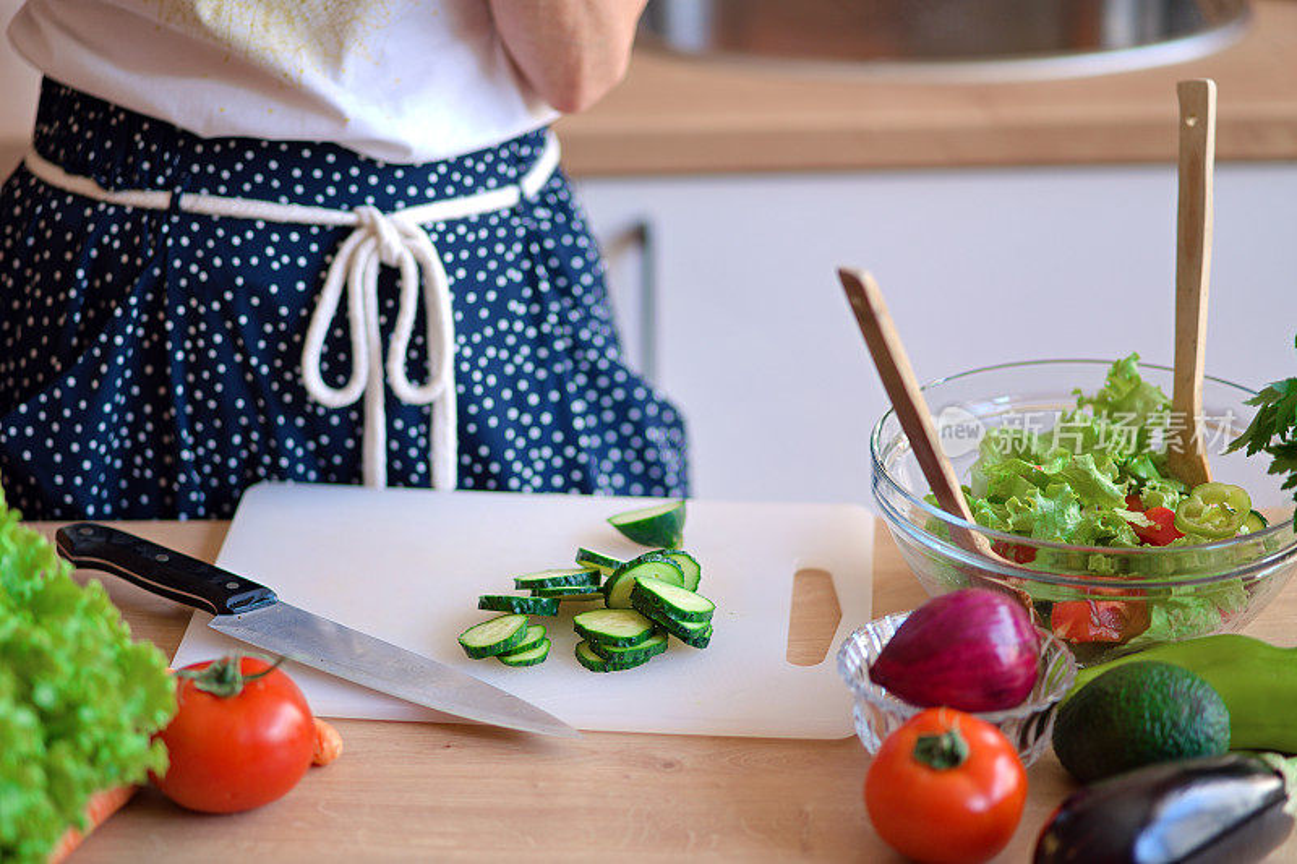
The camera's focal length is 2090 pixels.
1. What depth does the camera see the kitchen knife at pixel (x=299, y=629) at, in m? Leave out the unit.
1.160
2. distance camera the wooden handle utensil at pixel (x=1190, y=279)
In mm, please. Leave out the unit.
1169
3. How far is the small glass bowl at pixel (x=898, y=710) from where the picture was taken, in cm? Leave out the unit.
102.1
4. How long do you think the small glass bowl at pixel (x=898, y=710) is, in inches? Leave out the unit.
4.3
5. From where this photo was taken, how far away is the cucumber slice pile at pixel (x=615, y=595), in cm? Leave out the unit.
117.1
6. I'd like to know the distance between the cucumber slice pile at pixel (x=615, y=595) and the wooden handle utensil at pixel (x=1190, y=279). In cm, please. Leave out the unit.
36.8
